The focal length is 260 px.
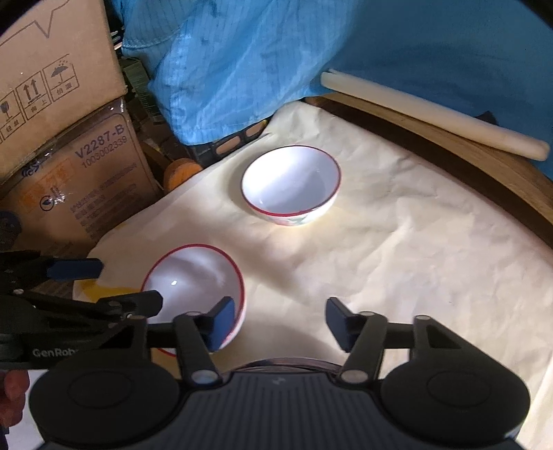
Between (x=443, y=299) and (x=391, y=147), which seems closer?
(x=443, y=299)

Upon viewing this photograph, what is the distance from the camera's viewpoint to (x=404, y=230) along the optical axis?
203mm

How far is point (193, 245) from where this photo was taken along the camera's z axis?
19.2 centimetres

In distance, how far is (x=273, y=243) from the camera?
0.220 metres

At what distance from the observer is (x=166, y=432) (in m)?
0.036

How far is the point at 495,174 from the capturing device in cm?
15.3

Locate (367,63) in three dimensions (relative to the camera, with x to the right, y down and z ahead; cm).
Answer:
(8.9, -17.8, 20.2)

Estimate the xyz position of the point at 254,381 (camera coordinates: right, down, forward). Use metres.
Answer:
(-0.006, 0.034, 0.056)

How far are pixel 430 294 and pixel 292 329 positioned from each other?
11.1cm

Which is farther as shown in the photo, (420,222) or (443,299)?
(420,222)

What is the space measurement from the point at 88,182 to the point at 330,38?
25.6cm

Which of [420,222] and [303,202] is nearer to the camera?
[420,222]

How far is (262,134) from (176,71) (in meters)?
0.153

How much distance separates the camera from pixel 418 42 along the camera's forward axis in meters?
0.159

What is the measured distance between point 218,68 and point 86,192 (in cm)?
16.8

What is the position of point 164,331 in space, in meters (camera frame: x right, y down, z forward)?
(-0.042, 0.033, 0.082)

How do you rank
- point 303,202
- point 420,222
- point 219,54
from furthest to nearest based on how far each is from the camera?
point 303,202 > point 420,222 > point 219,54

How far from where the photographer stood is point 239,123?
9.29 inches

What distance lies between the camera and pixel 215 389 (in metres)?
0.053

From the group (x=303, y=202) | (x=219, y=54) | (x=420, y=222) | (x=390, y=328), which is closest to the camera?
(x=390, y=328)

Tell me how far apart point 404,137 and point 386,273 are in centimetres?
15.1

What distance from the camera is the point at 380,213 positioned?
215 mm

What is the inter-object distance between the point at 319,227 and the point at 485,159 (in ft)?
0.538
